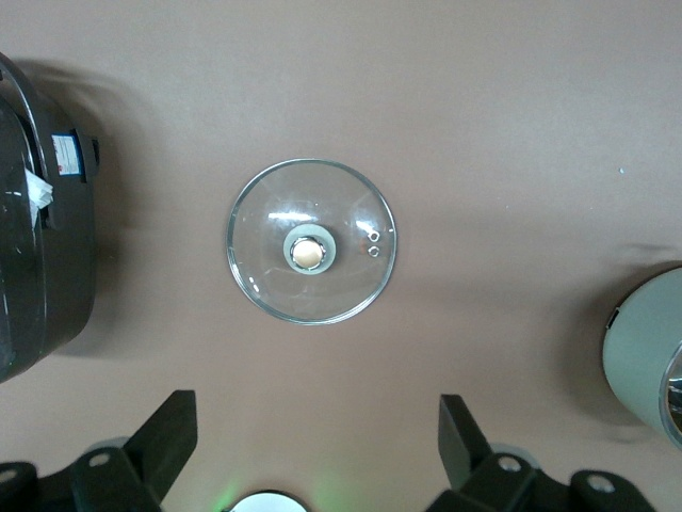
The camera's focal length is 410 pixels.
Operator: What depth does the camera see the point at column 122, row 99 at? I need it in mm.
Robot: Approx. 545 mm.
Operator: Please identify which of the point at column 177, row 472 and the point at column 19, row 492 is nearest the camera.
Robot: The point at column 19, row 492.
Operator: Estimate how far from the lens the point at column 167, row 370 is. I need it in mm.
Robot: Approx. 644 mm.
